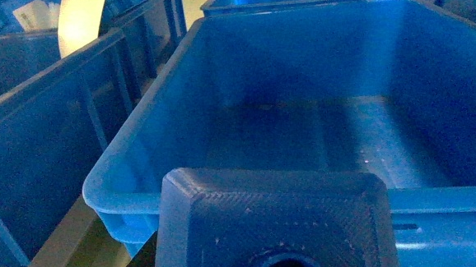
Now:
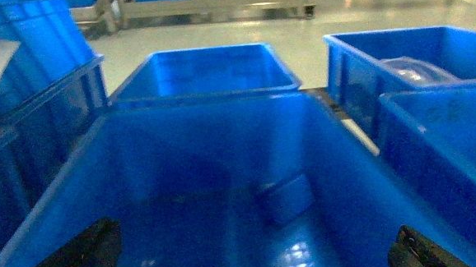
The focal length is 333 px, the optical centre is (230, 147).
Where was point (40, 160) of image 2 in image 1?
[137, 69]
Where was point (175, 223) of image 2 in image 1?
[263, 125]
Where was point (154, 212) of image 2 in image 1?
[242, 116]
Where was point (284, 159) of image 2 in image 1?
[373, 70]
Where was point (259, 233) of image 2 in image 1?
[346, 135]
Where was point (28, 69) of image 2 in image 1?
out of view
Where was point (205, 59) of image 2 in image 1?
out of view
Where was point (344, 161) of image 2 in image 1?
[452, 51]
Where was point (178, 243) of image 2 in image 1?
[267, 140]
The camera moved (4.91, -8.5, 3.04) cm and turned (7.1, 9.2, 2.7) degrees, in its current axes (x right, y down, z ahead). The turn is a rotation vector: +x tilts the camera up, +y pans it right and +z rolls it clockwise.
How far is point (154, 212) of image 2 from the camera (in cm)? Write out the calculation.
Same point in image 1: (242, 116)
Lens distortion: small
With the camera's turn undone = (242, 116) rotated by (-7.1, -9.2, -2.7) degrees = (188, 158)
Disparity in y = 158 - 212 = -54 px
Pixels from centre = 158 - 147 = 11 px
Depth = (focal length * move down - pixels from centre * move ahead) / disparity = (333 * (-8.5) - 11 * 3.04) / (-54) = (-2830.5 - 33.44) / (-54) = -2863.94 / (-54) = 53.0 cm
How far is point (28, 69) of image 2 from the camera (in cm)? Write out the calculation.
Same point in image 1: out of view, so can't triangulate
Depth by eye ~ 59.4 cm
